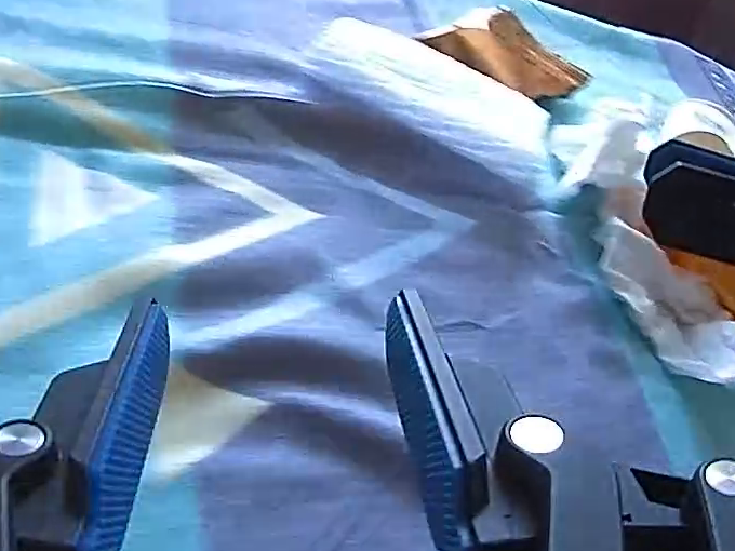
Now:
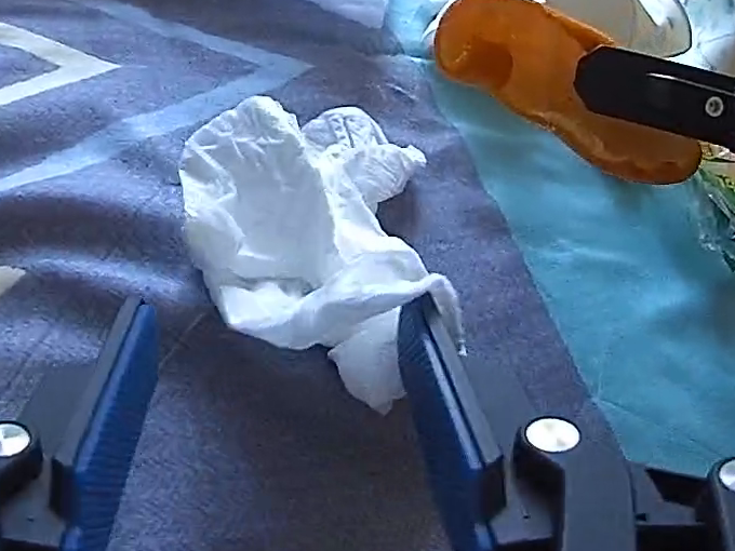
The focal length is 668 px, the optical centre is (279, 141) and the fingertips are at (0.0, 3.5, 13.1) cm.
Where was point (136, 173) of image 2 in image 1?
[351, 318]
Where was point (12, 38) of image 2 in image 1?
[224, 181]
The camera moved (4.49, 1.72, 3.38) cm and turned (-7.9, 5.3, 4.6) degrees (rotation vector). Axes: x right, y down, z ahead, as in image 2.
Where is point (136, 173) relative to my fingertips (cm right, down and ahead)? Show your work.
Match in image 1: (351, 318)
Lens distortion: small
With the camera's turn undone = (351, 318) rotated by (7.9, -5.3, -4.6) degrees = (298, 218)
Disparity in x = 298 - 136 = 162 px
Pixels from centre = 298 - 279 = 19 px
Depth = (focal length · move right - pixels from centre · move ahead) / disparity = (668 · 4.49 - 19 · 3.38) / 162 = (2999.32 - 64.22) / 162 = 2935.1 / 162 = 18.1 cm
Right of the camera = (x - centre x) · depth / focal length = (136 - 279) · 18.1 / 668 = -3.9 cm
Down from the camera = (y - centre y) · depth / focal length = (173 - 141) · 18.1 / 668 = 0.9 cm
Offset = (right, down, depth) - fingertips = (-3.9, 0.9, 18.1) - (0.0, 3.5, 13.1) = (-3.9, -2.6, 5.0) cm
Is that point where the fingertips would close? no
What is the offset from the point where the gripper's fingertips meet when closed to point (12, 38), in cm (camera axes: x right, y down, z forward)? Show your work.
Match in image 1: (224, 181)
Lens distortion: too large to triangulate
Estimated depth ≈ 20.1 cm
Right of the camera ≈ -8.6 cm
Down from the camera ≈ -3.3 cm
Offset = (right, down, depth) - fingertips = (-8.6, -3.3, 20.1) - (0.0, 3.5, 13.1) = (-8.6, -6.8, 7.0) cm
Is that point where the fingertips would close? no
